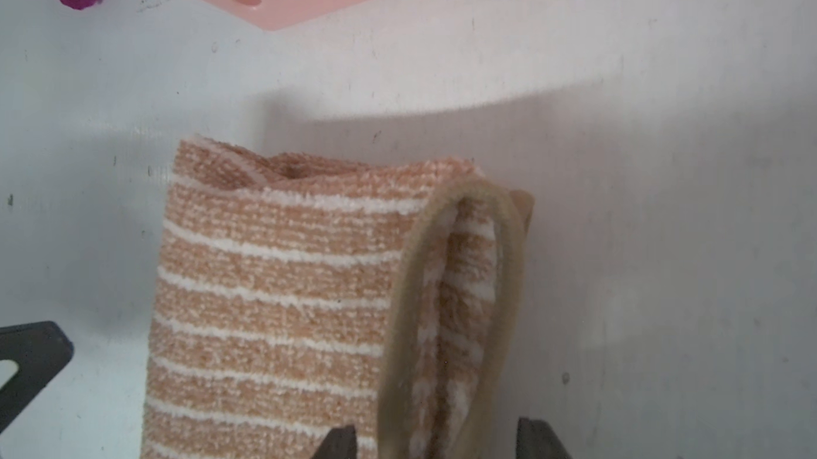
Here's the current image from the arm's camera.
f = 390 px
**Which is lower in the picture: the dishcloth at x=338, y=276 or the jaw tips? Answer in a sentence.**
The jaw tips are lower in the picture.

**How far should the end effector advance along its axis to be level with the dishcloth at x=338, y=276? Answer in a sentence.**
To be level with the dishcloth at x=338, y=276, the gripper must still advance 0.021 m.

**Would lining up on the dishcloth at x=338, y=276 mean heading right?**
No.

